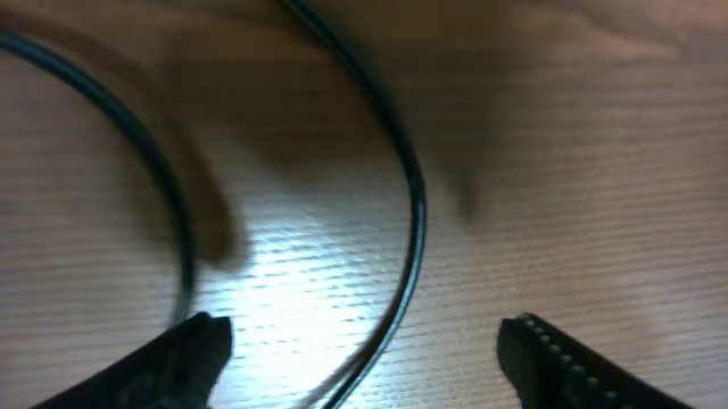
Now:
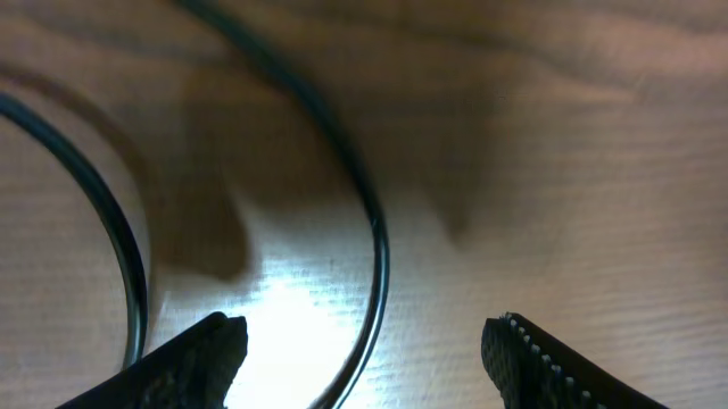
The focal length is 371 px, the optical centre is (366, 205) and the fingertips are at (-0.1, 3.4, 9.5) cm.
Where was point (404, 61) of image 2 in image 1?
[439, 15]
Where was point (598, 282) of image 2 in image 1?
[622, 257]
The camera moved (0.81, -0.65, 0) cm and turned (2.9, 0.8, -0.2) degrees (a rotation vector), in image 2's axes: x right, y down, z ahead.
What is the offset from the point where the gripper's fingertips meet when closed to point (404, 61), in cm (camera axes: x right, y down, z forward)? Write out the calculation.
Same point in image 1: (439, 15)
Lens distortion: small
Corrected for the turn = (439, 15) rotated by (-2.9, -0.8, 0.2) degrees = (433, 39)
Shift in x = 433 - 404 = 29 px
Pixels from centre = 433 - 366 = 67 px
Depth = (focal length · move right - pixels from centre · move ahead) / shift = (371 · 0.81 - 67 · 0) / 29 = (300.51 - 0) / 29 = 300.51 / 29 = 10.4 cm
Right of the camera = (x - centre x) · depth / focal length = (404 - 366) · 10.4 / 371 = 1.1 cm
Down from the camera = (y - centre y) · depth / focal length = (61 - 205) · 10.4 / 371 = -4.0 cm
From the fingertips = (right, down, depth) - fingertips = (1.1, -4.0, 10.4) - (-0.1, 3.4, 9.5) = (1.2, -7.4, 0.9) cm
Between the fingers? no
